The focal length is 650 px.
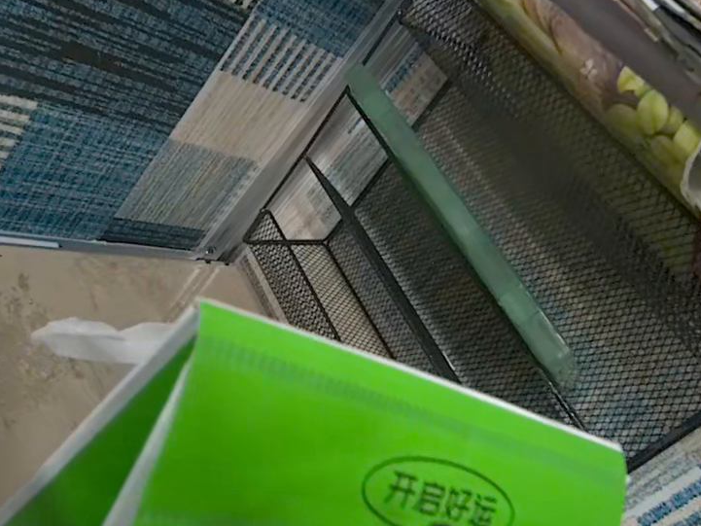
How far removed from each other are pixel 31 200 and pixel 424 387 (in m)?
0.572

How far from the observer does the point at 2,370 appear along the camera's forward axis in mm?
454

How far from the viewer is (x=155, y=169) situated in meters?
0.651

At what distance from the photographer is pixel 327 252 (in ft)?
2.360

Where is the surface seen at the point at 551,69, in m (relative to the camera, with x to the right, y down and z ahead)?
(0.115, -0.108, 0.402)

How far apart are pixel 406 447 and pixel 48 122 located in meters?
0.514

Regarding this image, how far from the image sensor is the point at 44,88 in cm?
50.5

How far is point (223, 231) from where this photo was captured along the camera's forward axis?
77.9 cm

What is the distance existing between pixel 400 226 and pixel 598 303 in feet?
0.644

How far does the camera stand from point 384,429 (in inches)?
4.58

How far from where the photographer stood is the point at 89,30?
1.608 feet

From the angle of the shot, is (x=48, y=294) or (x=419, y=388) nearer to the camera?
(x=419, y=388)

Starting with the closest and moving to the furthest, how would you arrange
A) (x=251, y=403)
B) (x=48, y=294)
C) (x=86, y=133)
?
(x=251, y=403)
(x=48, y=294)
(x=86, y=133)

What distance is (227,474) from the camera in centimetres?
10.5

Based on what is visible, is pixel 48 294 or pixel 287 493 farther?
pixel 48 294

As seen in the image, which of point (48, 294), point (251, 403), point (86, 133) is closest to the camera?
point (251, 403)

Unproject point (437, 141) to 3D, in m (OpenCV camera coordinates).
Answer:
(0.079, -0.113, 0.652)

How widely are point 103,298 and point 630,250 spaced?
0.434 metres

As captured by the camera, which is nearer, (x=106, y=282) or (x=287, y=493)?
(x=287, y=493)

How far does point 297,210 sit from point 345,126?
4.11 inches

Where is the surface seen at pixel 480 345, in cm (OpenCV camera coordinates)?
(11.1, 6.6, 62.2)

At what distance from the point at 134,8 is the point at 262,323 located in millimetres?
473

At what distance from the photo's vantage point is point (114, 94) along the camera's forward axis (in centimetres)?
55.0
